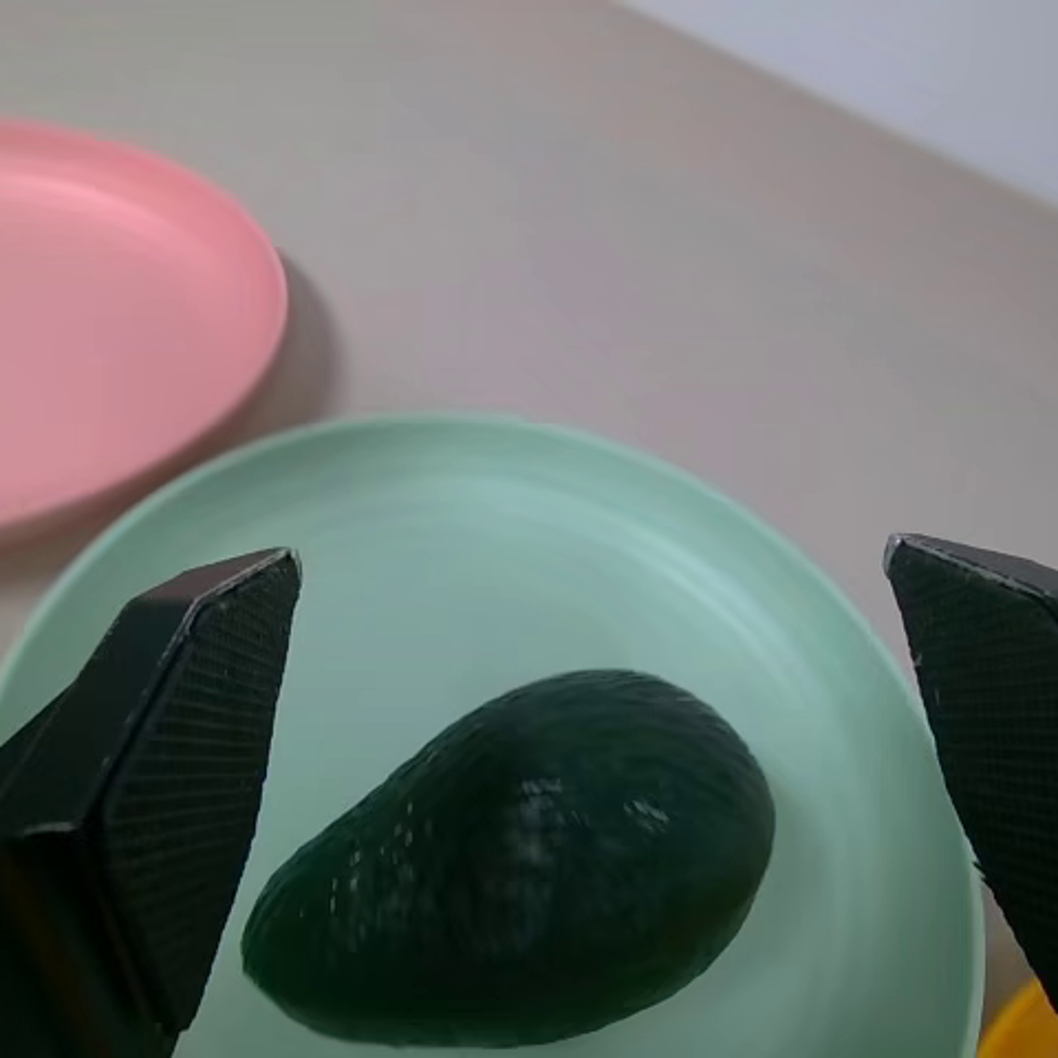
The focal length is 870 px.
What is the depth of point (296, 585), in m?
0.100
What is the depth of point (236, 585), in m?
0.083
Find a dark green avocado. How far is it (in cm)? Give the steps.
Location: (519, 882)
Endpoints: (412, 757), (627, 1017)
Apparent size = √((627 − 412)² + (1017 − 757)²) = 337 px
Real size ≈ 5.1 cm
Distance = focal length × real size ÷ apparent size = 870 × 5.1 ÷ 337 = 13.2 cm
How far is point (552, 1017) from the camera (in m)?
0.121
